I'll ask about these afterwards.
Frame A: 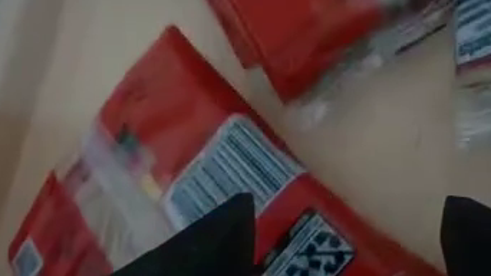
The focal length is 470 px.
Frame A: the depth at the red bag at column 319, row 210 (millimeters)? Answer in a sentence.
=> The depth of the red bag at column 319, row 210 is 120 mm.
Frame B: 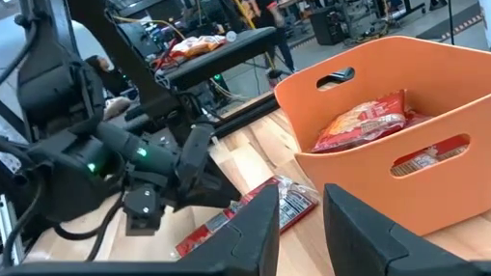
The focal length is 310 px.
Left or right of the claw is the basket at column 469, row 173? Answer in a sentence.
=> Relative to the gripper, the basket at column 469, row 173 is on the right.
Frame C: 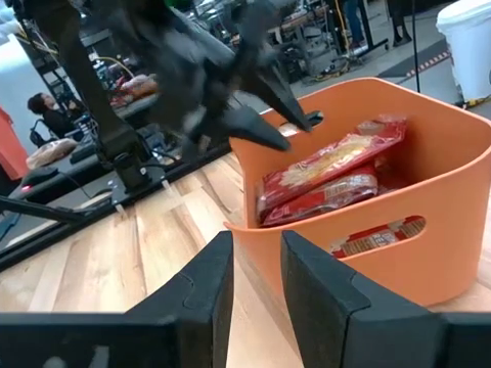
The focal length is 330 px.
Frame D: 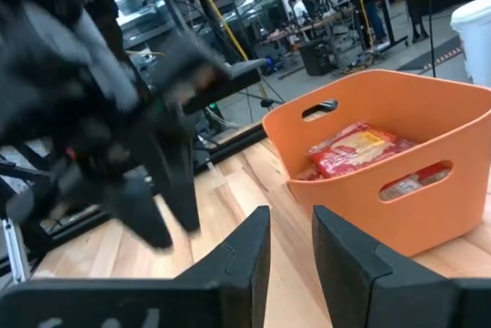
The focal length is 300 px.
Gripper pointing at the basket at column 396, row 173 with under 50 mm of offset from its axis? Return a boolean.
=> false
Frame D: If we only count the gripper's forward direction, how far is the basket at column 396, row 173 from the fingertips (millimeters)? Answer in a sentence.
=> Only counting the approach direction, the basket at column 396, row 173 is forward of the fingertip plane by 106 mm.
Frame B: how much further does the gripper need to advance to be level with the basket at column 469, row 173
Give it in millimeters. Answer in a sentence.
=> Only counting the approach direction, the basket at column 469, row 173 is forward of the fingertip plane by 129 mm.
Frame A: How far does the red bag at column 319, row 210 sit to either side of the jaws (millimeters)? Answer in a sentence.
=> Centering the tool tip on the red bag at column 319, row 210 calls for a sideways translation of 8 mm left.
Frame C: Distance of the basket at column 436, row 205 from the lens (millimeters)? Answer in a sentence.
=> Seen from the camera, the basket at column 436, row 205 lies at a depth of 196 mm.
